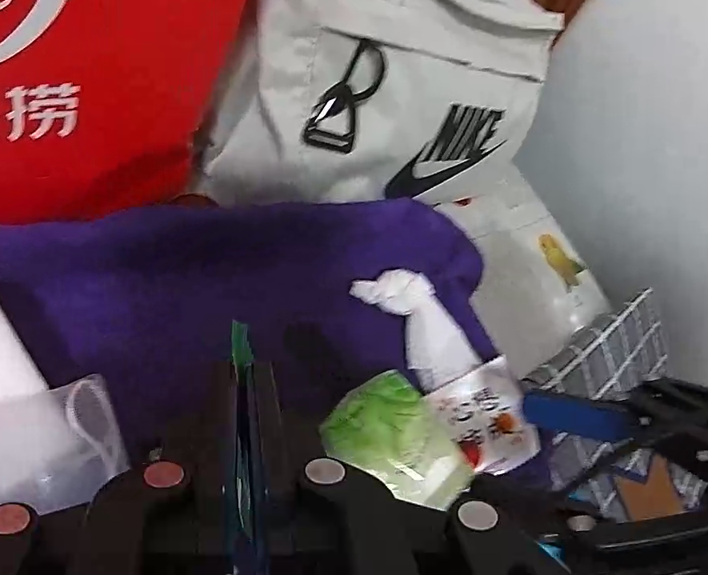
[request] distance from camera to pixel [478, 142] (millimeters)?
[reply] Roughly 347 mm.
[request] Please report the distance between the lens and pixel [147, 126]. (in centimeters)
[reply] Roughly 19.3 cm.
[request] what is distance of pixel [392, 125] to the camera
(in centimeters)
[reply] Roughly 27.7 cm.
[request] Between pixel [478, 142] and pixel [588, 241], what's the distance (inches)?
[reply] Roughly 14.9 in.
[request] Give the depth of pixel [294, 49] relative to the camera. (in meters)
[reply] Roughly 0.233 m.
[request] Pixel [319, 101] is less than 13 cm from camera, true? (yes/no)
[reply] No.
